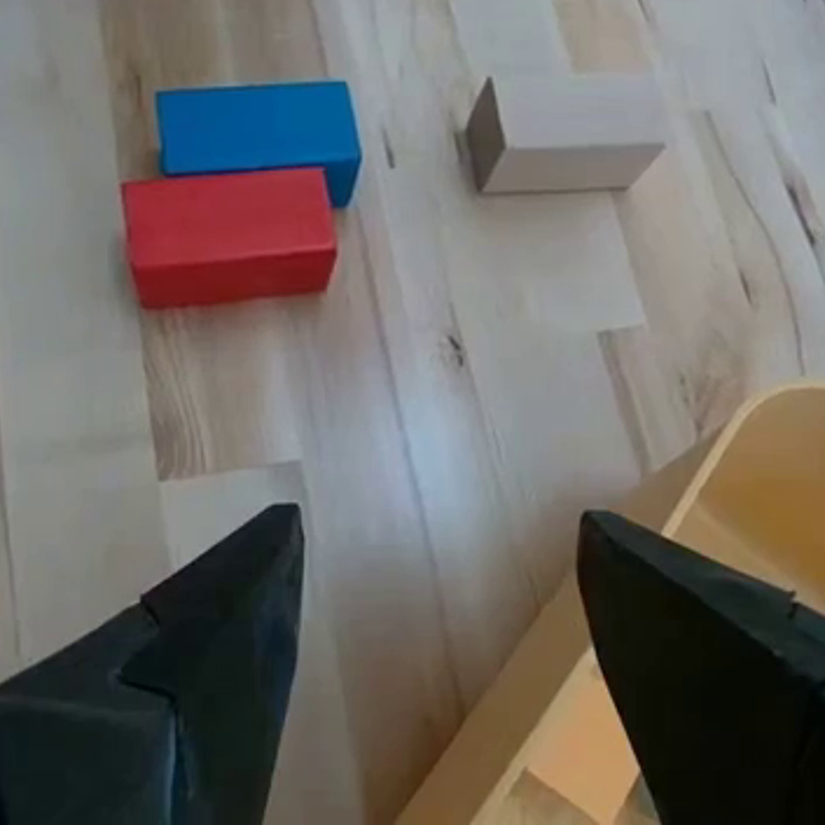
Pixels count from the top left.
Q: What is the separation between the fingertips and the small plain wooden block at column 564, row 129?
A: 18.8 centimetres
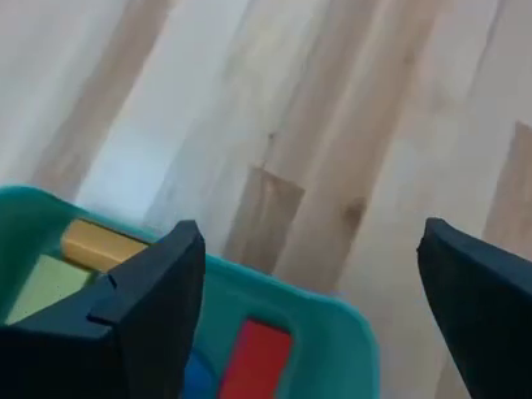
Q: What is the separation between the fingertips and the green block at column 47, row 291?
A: 19.0 centimetres
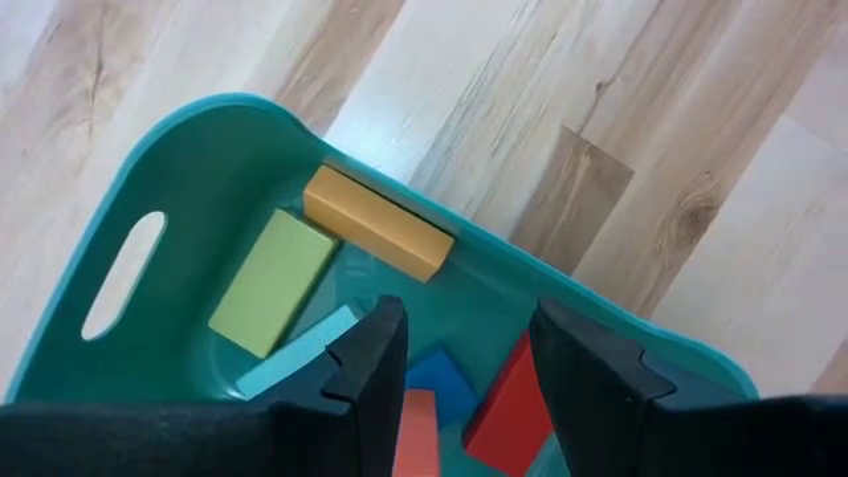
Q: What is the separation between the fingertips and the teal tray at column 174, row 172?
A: 10.1 centimetres
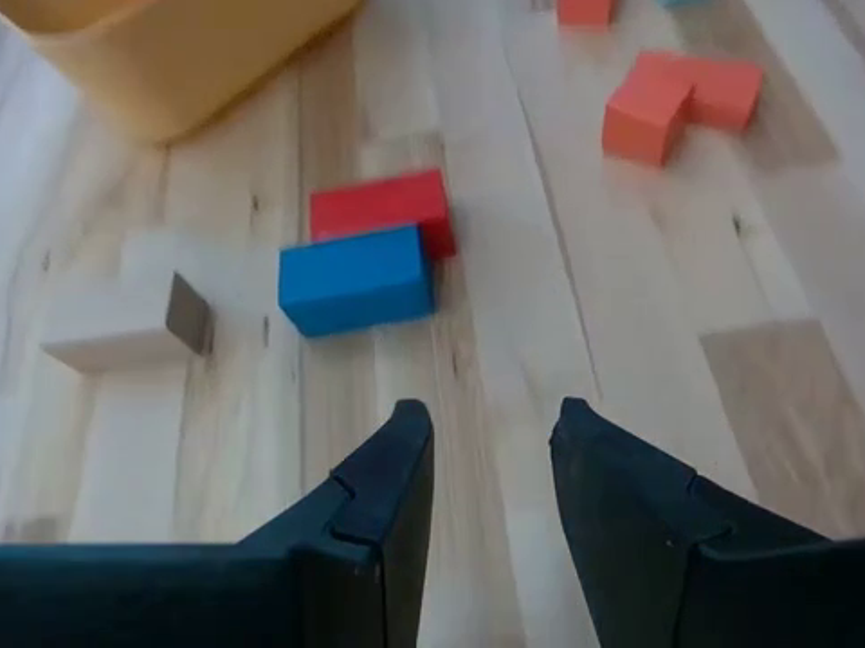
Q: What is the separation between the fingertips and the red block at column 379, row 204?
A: 16.5 centimetres
